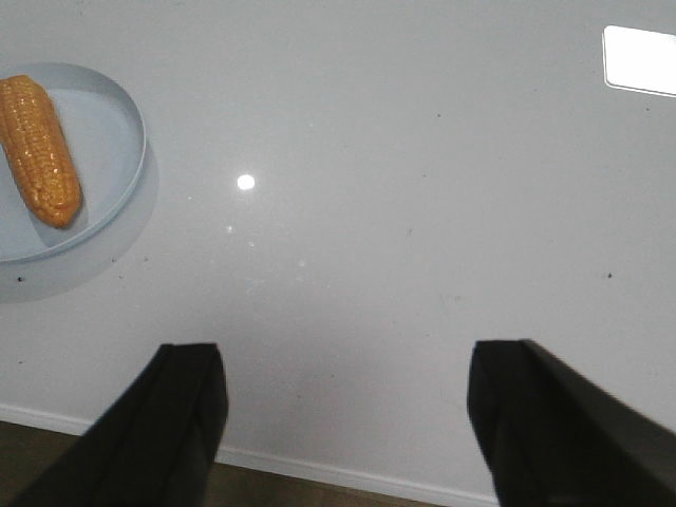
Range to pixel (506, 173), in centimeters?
The camera is 42.3 cm from pixel (506, 173).
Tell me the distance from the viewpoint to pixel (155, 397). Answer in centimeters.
Maybe 9.1 cm.
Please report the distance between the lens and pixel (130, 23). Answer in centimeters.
The camera is 48.7 cm from pixel (130, 23).
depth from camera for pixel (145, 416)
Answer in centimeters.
It's about 8.5 cm away.
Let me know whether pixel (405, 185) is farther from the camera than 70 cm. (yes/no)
No
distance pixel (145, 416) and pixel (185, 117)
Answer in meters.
Best guess: 0.391 m.
